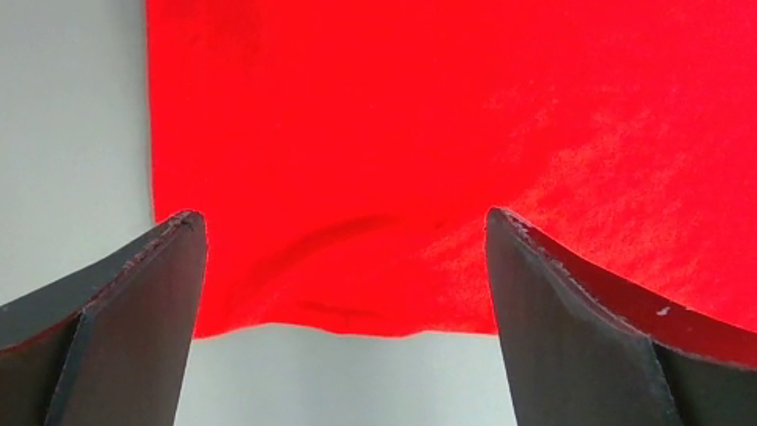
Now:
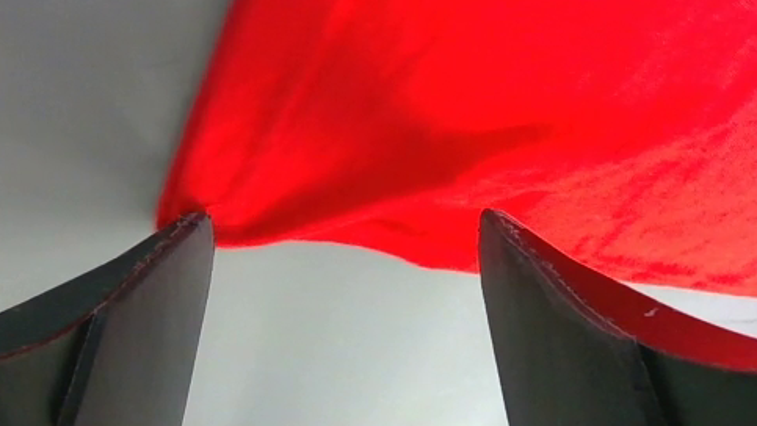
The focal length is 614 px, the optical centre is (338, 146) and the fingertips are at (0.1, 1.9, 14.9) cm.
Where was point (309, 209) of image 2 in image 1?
[232, 291]
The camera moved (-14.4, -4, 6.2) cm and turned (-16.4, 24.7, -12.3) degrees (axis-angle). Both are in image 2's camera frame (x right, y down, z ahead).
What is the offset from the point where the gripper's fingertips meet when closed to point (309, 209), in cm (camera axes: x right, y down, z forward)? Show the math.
In image 1: (232, 291)
Lens distortion: small
Without the rotation = (232, 291) rotated by (16.4, -24.7, 12.3) degrees = (-93, 59)
Disparity in x = -93 - 309 = -402 px
Pixels from centre = -93 - 338 = -431 px
Depth = (focal length * move right - pixels from centre * move ahead) / disparity = (614 * (-14.4) - (-431) * 6.2) / (-402) = (-8841.6 - (-2672.2)) / (-402) = -6169.4 / (-402) = 15.3 cm
Right of the camera = (x - centre x) * depth / focal length = (309 - 338) * 15.3 / 614 = -0.7 cm
Down from the camera = (y - centre y) * depth / focal length = (209 - 146) * 15.3 / 614 = 1.6 cm
From the fingertips = (right, down, depth) - fingertips = (-0.7, 1.6, 15.3) - (0.1, 1.9, 14.9) = (-0.8, -0.3, 0.4) cm
Is that point where the fingertips would close? maybe
